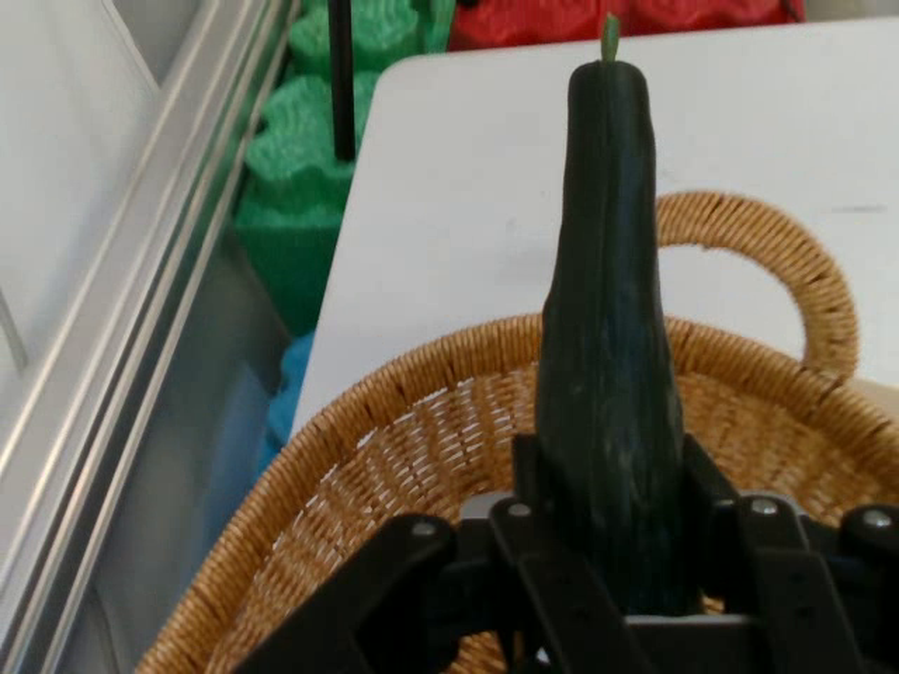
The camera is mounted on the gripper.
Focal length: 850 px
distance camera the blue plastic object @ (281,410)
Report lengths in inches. 28
